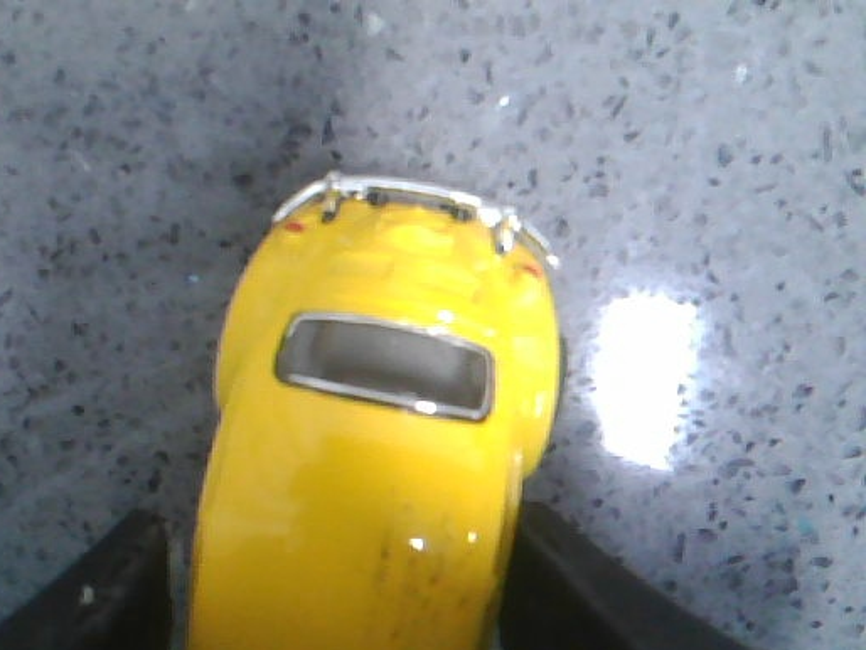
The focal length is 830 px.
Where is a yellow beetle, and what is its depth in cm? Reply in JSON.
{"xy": [388, 378], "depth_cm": 9.8}
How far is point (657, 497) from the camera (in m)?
0.12
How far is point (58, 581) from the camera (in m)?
0.09
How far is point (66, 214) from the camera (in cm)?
12.9
